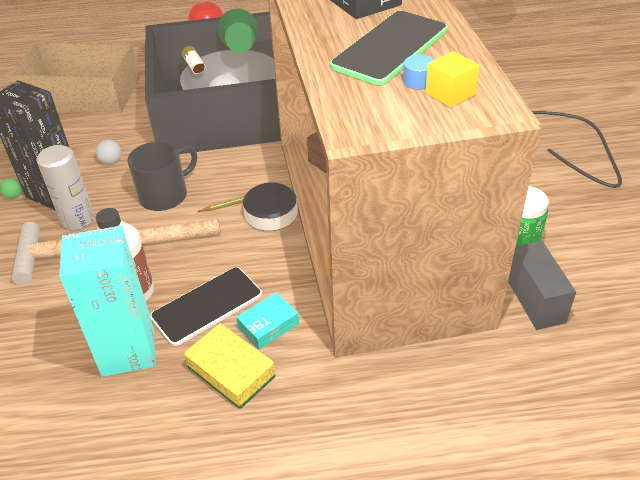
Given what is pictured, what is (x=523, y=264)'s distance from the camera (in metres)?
0.968

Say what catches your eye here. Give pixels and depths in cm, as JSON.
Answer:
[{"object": "phone", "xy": [205, 306], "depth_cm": 100.9}, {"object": "can", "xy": [270, 206], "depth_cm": 111.6}]

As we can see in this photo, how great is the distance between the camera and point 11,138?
43.44 inches

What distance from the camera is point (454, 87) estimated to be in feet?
2.491

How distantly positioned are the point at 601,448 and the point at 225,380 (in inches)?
17.89

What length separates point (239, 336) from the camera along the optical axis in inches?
38.54

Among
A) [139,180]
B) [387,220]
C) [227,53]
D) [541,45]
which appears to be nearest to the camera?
[387,220]

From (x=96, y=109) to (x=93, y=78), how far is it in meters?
0.070

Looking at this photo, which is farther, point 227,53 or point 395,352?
point 227,53

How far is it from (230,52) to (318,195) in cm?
40.6

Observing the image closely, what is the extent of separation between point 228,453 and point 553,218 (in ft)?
2.025

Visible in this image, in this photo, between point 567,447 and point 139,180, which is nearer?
point 567,447

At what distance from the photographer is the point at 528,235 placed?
1.021 metres

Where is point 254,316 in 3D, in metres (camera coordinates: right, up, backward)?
(-0.089, -0.103, -0.971)

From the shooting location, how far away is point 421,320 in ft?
3.042

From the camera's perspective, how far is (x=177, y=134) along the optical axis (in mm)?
1249

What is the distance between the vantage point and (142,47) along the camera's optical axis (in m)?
1.529

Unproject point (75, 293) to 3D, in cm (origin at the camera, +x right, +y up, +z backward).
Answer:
(-28.1, -6.2, -82.7)
